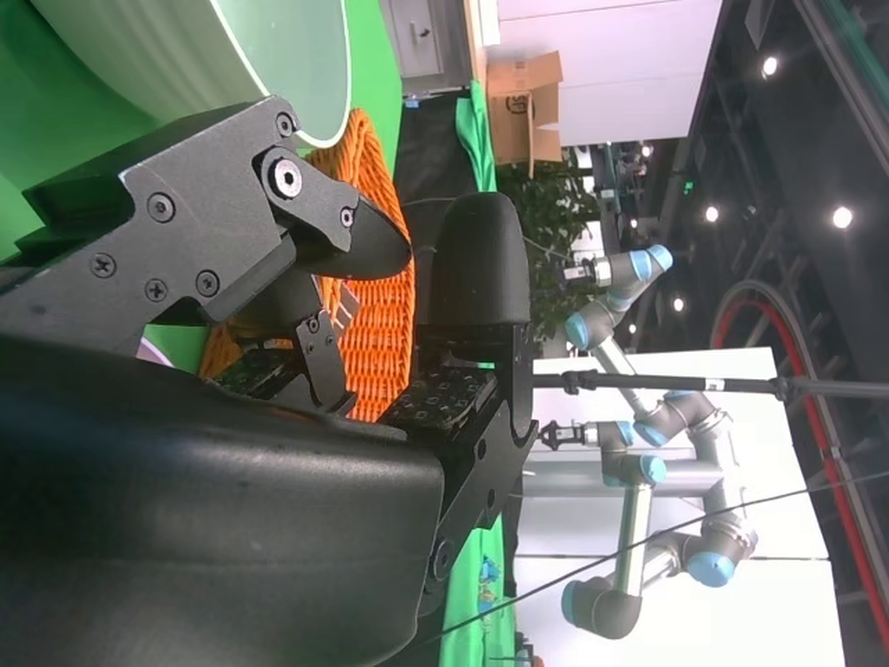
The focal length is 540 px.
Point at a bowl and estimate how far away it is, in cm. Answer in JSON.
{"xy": [181, 59], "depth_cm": 21.1}
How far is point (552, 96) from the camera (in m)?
2.487
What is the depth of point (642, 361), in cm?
213.3
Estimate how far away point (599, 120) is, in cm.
290.8
